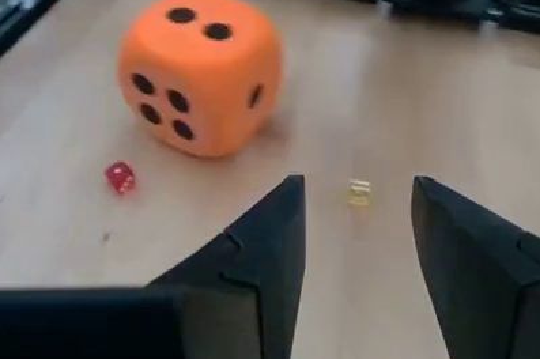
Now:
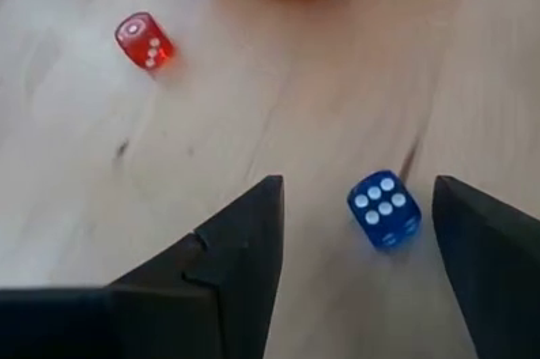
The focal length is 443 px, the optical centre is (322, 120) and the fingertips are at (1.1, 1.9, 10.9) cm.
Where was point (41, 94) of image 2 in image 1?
[40, 206]
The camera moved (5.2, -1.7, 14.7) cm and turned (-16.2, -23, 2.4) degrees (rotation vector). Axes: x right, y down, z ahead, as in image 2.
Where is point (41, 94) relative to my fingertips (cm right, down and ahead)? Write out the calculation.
Same point in image 1: (40, 206)
Lens distortion: small
Without the rotation = (40, 206) rotated by (16.2, 23, -2.4) degrees = (252, 81)
Shift in x = 252 - 41 = 211 px
Pixels from centre = 252 - 322 = -70 px
Depth = (focal length * move right - pixels from centre * move ahead) / shift = (443 * 5.2 - (-70) * 14.7) / 211 = (2303.6 - (-1029)) / 211 = 3332.6 / 211 = 15.8 cm
Right of the camera = (x - centre x) * depth / focal length = (41 - 322) * 15.8 / 443 = -10.0 cm
Down from the camera = (y - centre y) * depth / focal length = (94 - 120) * 15.8 / 443 = -0.9 cm
From the fingertips = (right, down, depth) - fingertips = (-10.0, -0.9, 15.8) - (1.1, 1.9, 10.9) = (-11.1, -2.8, 4.9) cm
Between the fingers? no
